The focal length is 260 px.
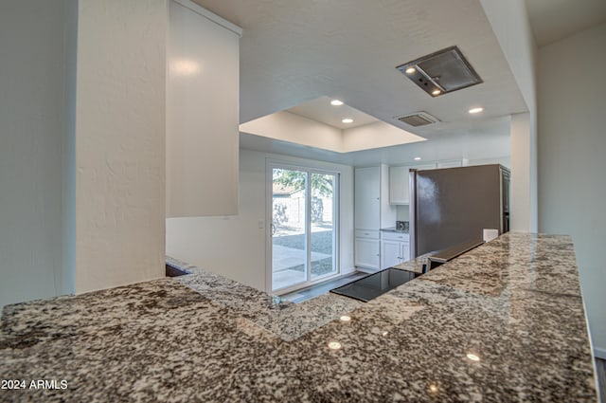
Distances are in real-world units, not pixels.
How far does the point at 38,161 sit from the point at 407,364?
3.82 feet

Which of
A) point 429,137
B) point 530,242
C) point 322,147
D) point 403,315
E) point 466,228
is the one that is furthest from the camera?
point 322,147

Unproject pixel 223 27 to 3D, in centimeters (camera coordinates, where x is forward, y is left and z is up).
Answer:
(105, 32, 70)

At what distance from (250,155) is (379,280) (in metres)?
2.58

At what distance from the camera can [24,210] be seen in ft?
2.72

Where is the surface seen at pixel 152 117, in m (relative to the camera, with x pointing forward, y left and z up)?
(0.83, 0.48, 0.27)

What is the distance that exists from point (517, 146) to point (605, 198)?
121 cm

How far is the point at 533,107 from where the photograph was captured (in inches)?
90.5

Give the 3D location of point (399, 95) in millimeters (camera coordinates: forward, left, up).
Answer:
(1717, -639, 705)

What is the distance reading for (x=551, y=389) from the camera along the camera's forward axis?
327mm

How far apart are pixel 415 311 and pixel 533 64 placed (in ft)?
10.0

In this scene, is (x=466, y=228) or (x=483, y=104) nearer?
(x=483, y=104)

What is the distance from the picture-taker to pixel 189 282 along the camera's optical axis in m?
0.89

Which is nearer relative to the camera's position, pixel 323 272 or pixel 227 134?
pixel 227 134

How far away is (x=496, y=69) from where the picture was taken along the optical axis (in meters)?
1.37

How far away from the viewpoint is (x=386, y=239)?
4.71 m

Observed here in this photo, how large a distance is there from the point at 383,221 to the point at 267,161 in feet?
8.32

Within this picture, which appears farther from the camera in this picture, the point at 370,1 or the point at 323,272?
the point at 323,272

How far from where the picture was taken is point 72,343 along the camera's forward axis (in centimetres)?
47

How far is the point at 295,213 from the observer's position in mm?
4180

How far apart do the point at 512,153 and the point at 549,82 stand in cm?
127

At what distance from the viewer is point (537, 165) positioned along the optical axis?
262cm

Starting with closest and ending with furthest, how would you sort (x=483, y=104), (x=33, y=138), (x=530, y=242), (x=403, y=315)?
(x=403, y=315)
(x=33, y=138)
(x=530, y=242)
(x=483, y=104)
